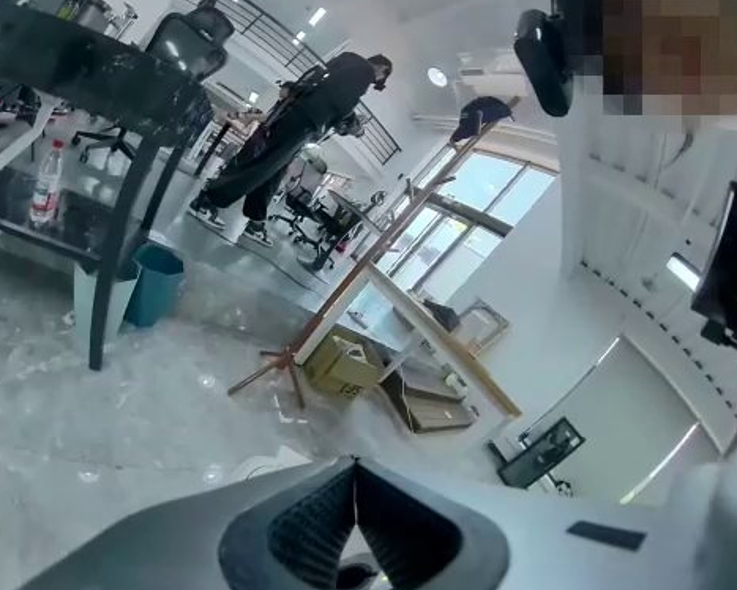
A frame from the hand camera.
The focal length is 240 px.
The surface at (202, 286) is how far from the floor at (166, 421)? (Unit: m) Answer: 0.656
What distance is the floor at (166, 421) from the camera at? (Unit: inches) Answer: 21.9
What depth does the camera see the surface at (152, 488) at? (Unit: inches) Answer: 14.2
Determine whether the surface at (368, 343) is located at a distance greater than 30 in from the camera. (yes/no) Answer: yes
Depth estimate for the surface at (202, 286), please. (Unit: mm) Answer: 1007
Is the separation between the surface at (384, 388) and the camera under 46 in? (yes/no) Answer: no
